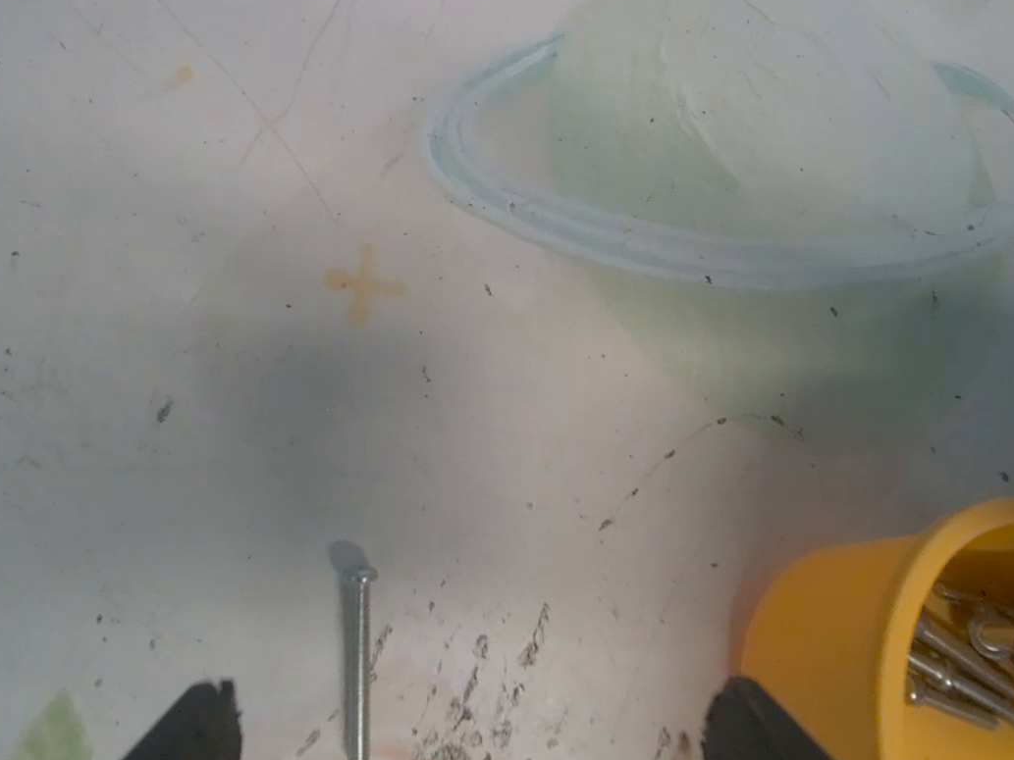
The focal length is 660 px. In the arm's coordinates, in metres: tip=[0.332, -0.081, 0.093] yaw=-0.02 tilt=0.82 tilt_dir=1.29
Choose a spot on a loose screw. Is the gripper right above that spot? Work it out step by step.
Loose screw: at (363, 668)
Where the gripper would land: (382, 626)
Error right in the picture ≈ -0.005 m
Error up in the picture ≈ -0.009 m
Picture right, in the arm's axes = (cos(yaw), sin(yaw)) = (cos(-0.02), sin(-0.02)) = (1.000, -0.020)
Picture up, in the arm's axes = (-sin(yaw), cos(yaw)) = (0.020, 1.000)
Move = error right · picture right + error up · picture up = -0.005 · (1.000, -0.020) + (-0.009) · (0.020, 1.000) = (-0.005, -0.009) m
Goal = tip + move = (0.332, -0.081) + (-0.005, -0.009) = (0.327, -0.090) m
Length of the move = √((-0.005)² + (-0.009)²) = 0.010 m
Lined up (within 0.02 m)? 0.010 < 0.02, so yes
